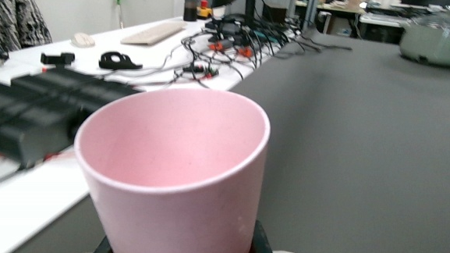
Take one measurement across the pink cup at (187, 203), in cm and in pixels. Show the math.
Physical span ≈ 5.4 cm
Opposite edges: (94, 203), (257, 203)
Span in the image = 257 − 94 = 163 px
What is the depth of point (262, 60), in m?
1.015
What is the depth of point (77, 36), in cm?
106.1
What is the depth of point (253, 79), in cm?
83.3
